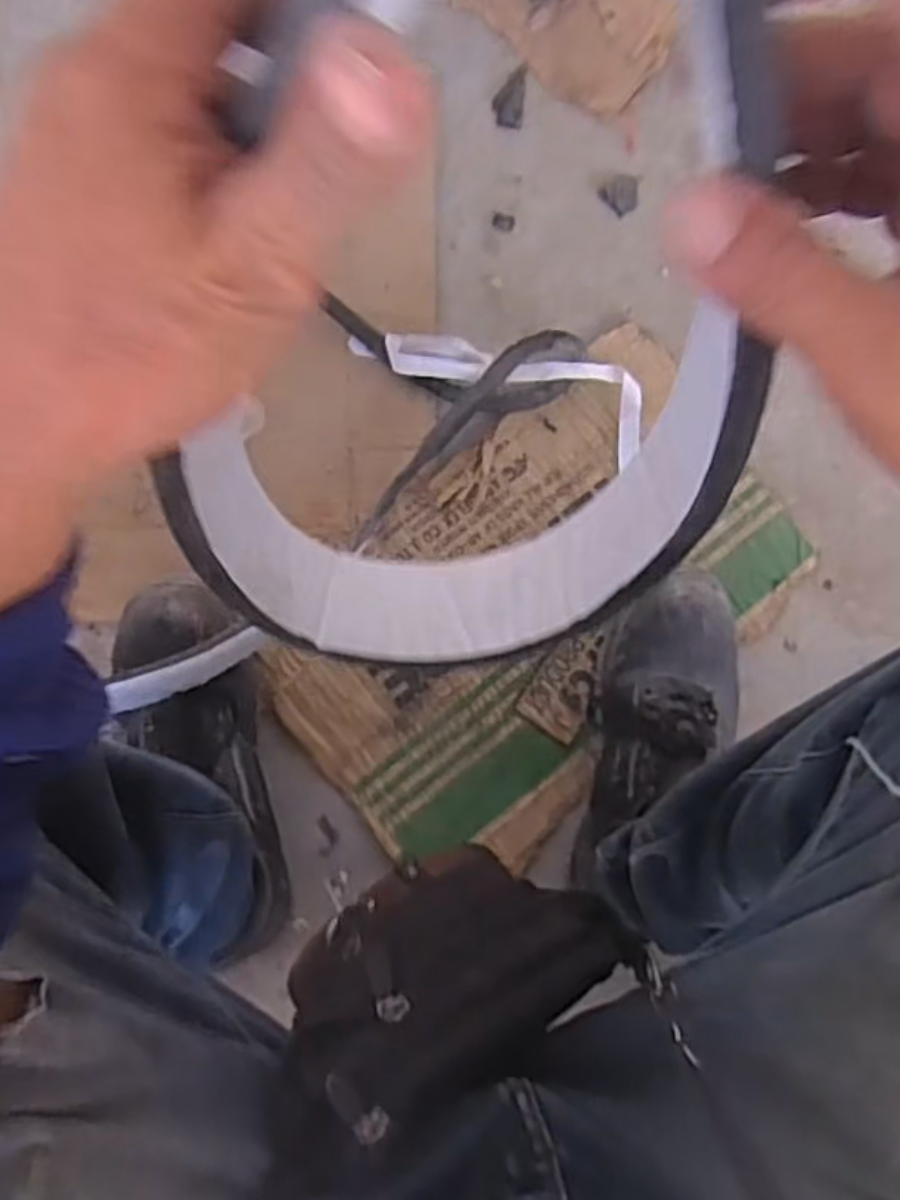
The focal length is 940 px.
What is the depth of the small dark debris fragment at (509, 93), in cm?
81.2
